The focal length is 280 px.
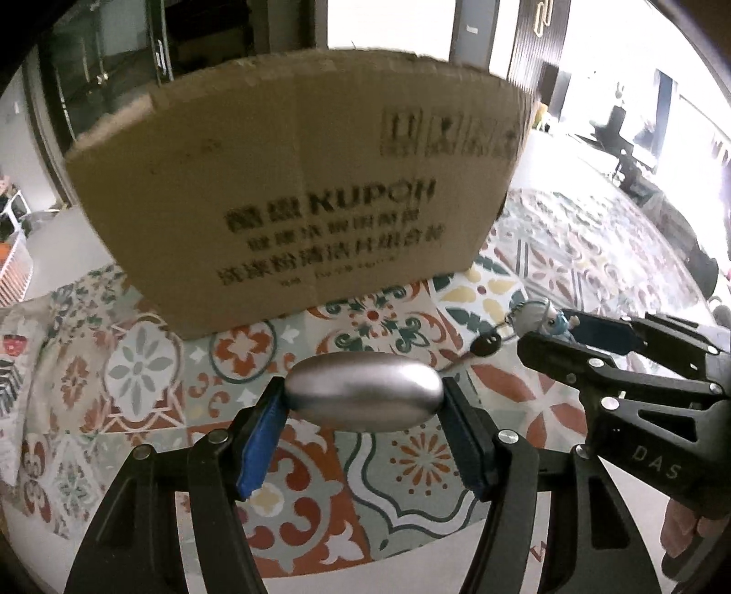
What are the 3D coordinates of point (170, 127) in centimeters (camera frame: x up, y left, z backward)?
(6.5, 6.8, -6.6)

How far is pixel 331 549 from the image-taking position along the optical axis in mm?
109

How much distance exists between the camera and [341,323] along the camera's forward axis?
7.43 inches

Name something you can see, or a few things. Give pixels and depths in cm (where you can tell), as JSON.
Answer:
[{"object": "folded cloth", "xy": [18, 347]}, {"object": "black key", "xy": [487, 344]}, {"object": "brown KUPOH cardboard box", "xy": [297, 192], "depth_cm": 11.2}]

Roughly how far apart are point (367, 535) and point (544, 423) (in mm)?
132

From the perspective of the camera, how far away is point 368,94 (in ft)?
0.27

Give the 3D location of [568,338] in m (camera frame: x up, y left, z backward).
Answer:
(-0.014, -0.108, -0.119)

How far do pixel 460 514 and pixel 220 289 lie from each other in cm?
18.7

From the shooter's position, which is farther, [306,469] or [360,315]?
[360,315]

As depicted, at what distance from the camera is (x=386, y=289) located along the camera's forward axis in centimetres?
20.3

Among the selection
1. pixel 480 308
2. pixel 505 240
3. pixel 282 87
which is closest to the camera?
pixel 282 87

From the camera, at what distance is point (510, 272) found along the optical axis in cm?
22.3

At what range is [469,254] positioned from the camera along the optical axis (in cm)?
19.7

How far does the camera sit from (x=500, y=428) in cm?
14.9

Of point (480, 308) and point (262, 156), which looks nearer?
point (262, 156)

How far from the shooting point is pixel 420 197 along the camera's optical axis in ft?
0.44

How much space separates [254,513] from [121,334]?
0.18 m

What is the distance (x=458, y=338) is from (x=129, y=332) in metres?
0.26
